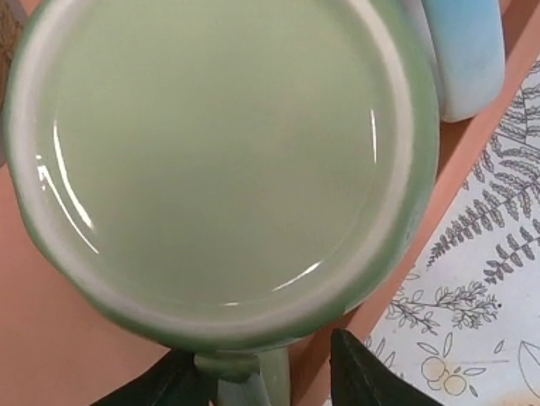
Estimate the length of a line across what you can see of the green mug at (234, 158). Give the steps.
True span ~ 7.6 cm
Opposite edges: (28, 25), (396, 263)
Span in pixels = sqrt((396 - 28)**2 + (263 - 25)**2) = 438 px
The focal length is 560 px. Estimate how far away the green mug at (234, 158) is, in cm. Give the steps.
Distance from the camera = focal length * true span / span in pixels = 560 * 7.6 / 438 = 9.7 cm
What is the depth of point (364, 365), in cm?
11.5
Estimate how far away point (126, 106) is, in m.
0.097
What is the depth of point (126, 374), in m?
0.201
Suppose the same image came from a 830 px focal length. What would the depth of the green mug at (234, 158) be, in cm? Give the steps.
Distance from the camera = focal length * true span / span in pixels = 830 * 7.6 / 438 = 14.4 cm
